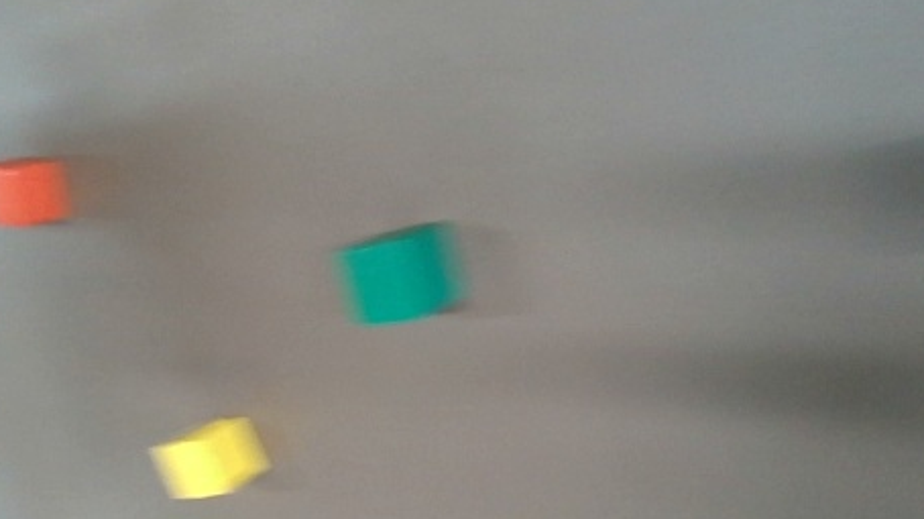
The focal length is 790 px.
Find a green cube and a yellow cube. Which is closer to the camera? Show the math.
Green cube: pixel (401, 273), depth ≈ 45.7 cm
Yellow cube: pixel (212, 460), depth ≈ 63.4 cm
Comparison: 45.7 < 63.4
Closer: green cube
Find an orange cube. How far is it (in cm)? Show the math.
Pixel: (23, 192)
Edge pixels: (15, 158), (26, 225)
Apparent size = √((26 − 15)² + (225 − 158)²) = 68 px
True size ≈ 5.7 cm
Distance = focal length × true size / apparent size = 790 × 5.7 / 68 = 66.2 cm
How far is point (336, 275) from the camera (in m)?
0.545
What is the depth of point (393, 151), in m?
0.485
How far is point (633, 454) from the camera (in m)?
0.466
